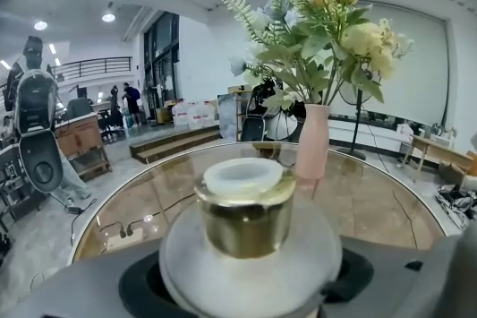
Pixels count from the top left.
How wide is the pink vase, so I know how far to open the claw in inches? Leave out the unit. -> 1.9
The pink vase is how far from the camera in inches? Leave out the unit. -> 8.3
